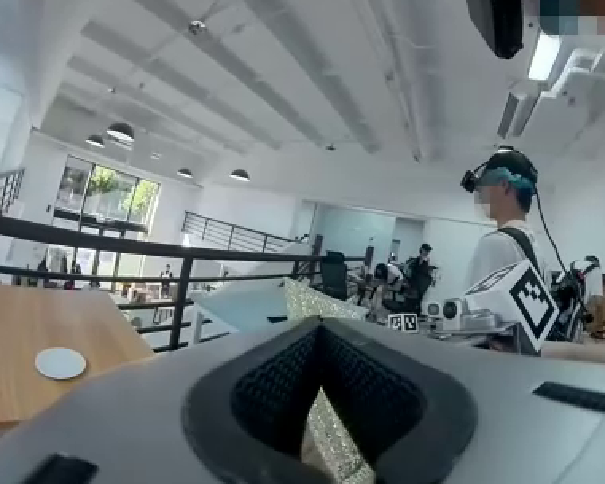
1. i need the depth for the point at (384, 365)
Approx. 7.2 cm
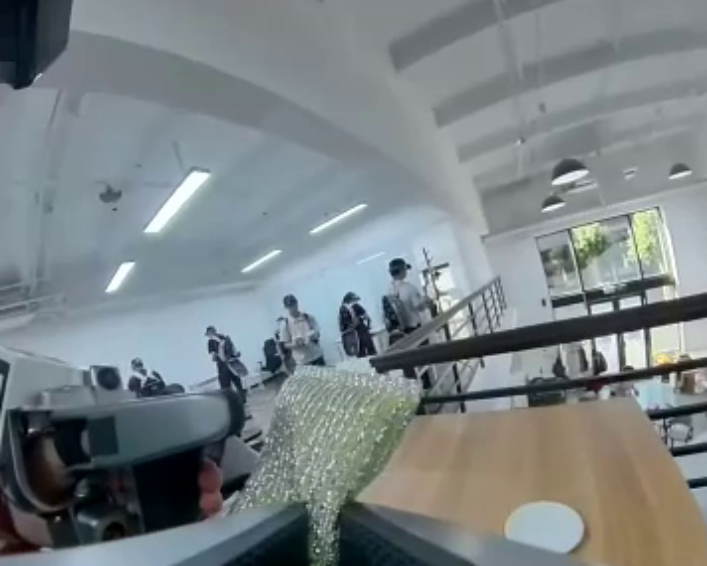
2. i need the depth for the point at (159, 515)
Approx. 10.9 cm
